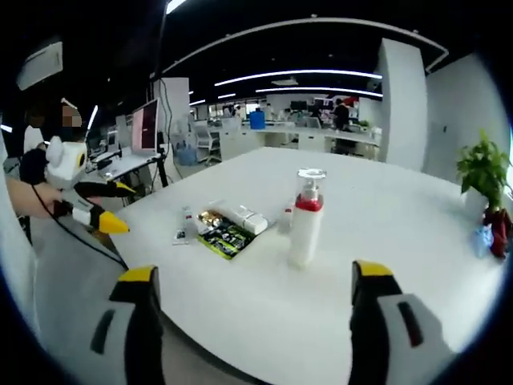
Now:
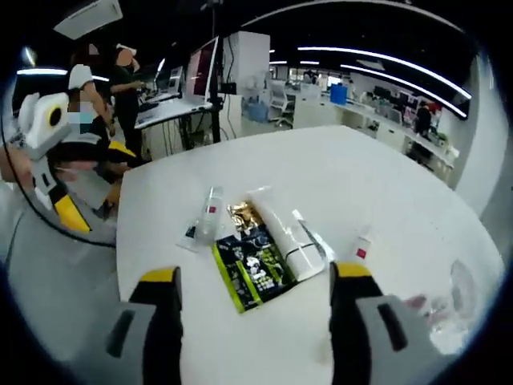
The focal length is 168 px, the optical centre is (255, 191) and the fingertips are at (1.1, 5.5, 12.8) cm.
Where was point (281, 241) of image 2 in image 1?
[238, 219]
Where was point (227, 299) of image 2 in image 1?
[218, 257]
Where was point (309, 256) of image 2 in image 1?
[256, 218]
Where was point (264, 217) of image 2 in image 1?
[223, 214]
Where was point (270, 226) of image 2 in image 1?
[228, 217]
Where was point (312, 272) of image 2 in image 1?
[261, 225]
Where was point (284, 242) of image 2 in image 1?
[239, 218]
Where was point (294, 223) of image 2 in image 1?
[240, 209]
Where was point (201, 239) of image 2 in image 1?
[190, 235]
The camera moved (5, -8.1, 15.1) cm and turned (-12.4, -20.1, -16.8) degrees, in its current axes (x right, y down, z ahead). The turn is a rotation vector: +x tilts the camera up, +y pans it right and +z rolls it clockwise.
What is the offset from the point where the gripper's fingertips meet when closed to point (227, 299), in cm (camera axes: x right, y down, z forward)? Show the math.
Same point in image 1: (218, 257)
Lens distortion: too large to triangulate
Depth ≈ 17.2 cm
Right of the camera ≈ -3.4 cm
Down from the camera ≈ 13.2 cm
Offset = (right, down, depth) − fingertips = (-3.4, 13.2, 17.2) − (1.1, 5.5, 12.8) = (-4.5, 7.7, 4.4) cm
Between the fingers? no
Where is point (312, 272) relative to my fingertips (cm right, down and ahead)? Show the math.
Same point in image 1: (261, 225)
Lens distortion: too large to triangulate
Depth ≈ 17.9 cm
Right of the camera ≈ 6.9 cm
Down from the camera ≈ 9.8 cm
Offset = (right, down, depth) − fingertips = (6.9, 9.8, 17.9) − (1.1, 5.5, 12.8) = (5.8, 4.3, 5.1) cm
Between the fingers? no
